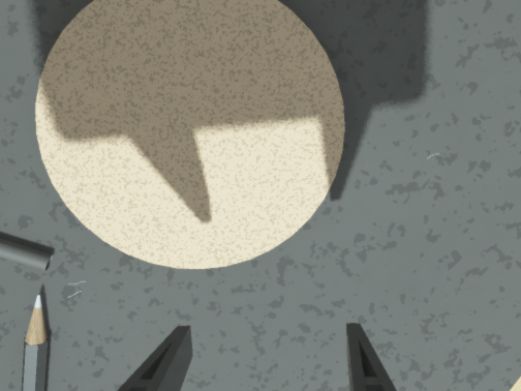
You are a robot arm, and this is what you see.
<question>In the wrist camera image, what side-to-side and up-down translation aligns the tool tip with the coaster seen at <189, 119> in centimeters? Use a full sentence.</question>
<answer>Getting the TCP in line with the coaster seen at <189, 119> takes 3.0 centimetres to the left and 5.2 centimetres up.</answer>
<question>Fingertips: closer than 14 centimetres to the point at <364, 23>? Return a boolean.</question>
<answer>True</answer>
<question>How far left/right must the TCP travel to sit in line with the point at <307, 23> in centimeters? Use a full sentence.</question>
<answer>With respect to the gripper tips, the lateral displacement of the point at <307, 23> is 0.9 centimetres to the right.</answer>
